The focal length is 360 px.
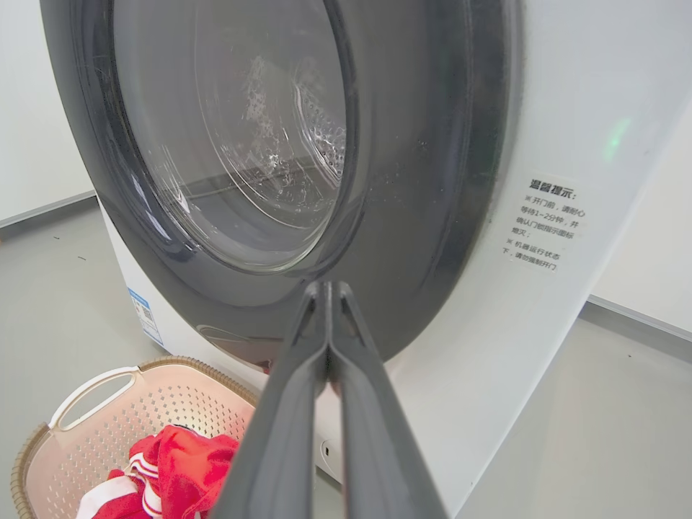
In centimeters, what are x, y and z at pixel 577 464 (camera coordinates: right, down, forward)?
(35.0, 31.0, 53.9)

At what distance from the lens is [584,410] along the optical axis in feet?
2.075

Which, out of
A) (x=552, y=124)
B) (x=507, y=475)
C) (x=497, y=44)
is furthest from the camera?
(x=507, y=475)

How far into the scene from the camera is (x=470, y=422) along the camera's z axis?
0.275 meters

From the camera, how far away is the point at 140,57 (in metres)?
0.329

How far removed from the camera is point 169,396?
42.0 centimetres

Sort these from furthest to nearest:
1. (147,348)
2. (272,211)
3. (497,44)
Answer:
(147,348), (272,211), (497,44)

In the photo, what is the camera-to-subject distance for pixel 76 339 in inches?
24.10

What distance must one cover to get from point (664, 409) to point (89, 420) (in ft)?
3.026

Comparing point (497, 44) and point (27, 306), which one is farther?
point (27, 306)

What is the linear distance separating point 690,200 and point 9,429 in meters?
1.129

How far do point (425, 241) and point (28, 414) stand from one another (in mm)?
639

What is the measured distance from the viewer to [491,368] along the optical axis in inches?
9.68

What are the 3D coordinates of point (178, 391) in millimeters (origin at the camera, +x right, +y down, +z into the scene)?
(-210, 164, 418)

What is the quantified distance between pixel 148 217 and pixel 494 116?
345 mm

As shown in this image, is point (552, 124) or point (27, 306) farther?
point (27, 306)

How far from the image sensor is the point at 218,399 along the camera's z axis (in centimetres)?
40.3

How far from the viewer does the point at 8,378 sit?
51.8 cm

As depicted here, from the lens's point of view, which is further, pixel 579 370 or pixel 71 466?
pixel 579 370

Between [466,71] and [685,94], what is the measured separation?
0.295ft

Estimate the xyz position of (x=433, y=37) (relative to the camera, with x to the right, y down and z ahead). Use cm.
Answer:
(3.6, -9.2, 15.6)

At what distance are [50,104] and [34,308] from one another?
0.580 metres

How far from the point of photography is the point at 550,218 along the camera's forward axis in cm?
19.3
